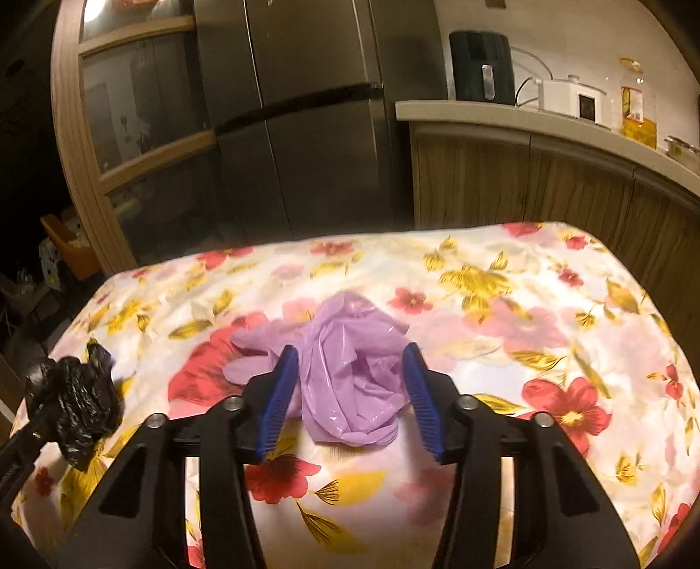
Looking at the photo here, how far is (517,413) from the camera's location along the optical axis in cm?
11.2

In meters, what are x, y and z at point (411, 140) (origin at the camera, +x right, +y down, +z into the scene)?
(0.170, -0.392, 0.640)

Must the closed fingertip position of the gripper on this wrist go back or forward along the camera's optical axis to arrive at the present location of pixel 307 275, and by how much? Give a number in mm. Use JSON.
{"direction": "forward", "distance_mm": 108}

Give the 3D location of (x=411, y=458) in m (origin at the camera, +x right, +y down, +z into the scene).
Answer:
(0.030, 0.081, 0.106)

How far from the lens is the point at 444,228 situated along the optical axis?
2.427 ft

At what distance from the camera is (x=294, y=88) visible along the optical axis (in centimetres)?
57.1

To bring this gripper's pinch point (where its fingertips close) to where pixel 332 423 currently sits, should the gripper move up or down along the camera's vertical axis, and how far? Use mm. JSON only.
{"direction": "down", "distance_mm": 22}

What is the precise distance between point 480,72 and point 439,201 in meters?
0.50

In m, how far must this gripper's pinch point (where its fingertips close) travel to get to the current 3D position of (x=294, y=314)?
0.08

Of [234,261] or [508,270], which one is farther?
[234,261]

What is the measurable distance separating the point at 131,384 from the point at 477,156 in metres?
0.76

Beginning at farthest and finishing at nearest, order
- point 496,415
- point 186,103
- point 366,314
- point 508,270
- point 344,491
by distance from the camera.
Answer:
1. point 186,103
2. point 508,270
3. point 366,314
4. point 344,491
5. point 496,415

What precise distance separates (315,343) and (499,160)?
65.5 centimetres

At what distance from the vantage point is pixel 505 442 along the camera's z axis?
2.40 inches

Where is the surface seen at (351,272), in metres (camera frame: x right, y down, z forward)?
(0.003, -0.012, 0.234)

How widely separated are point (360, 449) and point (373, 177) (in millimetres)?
622

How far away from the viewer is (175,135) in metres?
0.82

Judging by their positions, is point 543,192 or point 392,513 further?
point 543,192

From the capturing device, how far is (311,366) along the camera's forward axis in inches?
4.64

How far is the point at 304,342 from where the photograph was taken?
0.13 m

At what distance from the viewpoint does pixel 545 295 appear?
0.20 metres

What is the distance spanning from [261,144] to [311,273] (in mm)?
729

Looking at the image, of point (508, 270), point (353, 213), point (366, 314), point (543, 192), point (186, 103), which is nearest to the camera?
point (366, 314)

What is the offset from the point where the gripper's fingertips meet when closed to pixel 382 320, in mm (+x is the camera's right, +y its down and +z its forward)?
(16, -20, 3)

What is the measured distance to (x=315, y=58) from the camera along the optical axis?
487mm

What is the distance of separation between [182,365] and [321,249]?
0.18m

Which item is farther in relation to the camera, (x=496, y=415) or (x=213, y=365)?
(x=213, y=365)
